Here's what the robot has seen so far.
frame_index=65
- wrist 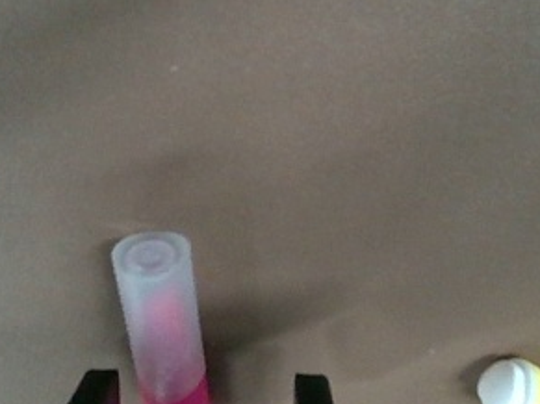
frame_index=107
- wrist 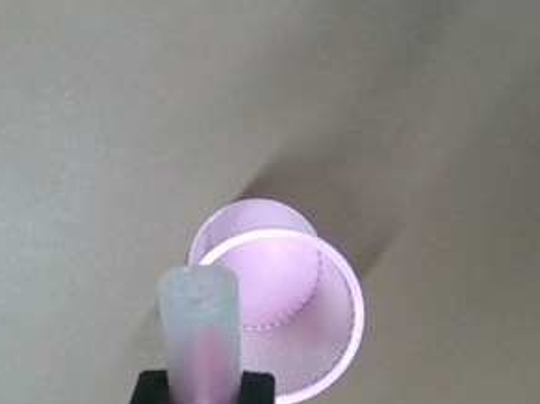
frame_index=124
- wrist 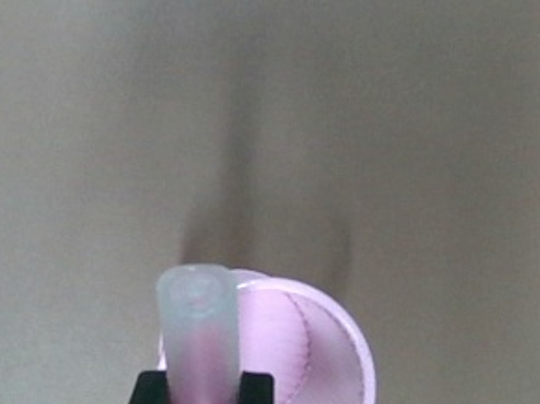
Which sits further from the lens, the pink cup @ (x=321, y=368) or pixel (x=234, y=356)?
the pink cup @ (x=321, y=368)
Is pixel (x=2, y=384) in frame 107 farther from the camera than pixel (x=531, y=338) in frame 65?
yes
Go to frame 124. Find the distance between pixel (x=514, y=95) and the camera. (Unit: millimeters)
416mm
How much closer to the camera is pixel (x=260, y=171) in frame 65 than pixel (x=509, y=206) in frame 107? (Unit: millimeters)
312mm
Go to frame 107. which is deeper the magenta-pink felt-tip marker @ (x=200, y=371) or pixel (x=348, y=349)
pixel (x=348, y=349)
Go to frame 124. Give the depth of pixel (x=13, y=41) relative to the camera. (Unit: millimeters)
370mm
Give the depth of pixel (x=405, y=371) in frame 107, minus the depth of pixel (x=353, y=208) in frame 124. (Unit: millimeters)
67mm
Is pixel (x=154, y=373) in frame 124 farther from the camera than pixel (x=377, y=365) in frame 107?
no
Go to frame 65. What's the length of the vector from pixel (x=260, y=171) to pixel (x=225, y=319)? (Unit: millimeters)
40mm
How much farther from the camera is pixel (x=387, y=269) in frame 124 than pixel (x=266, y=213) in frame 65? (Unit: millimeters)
257mm
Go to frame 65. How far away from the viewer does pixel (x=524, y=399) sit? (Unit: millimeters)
171mm
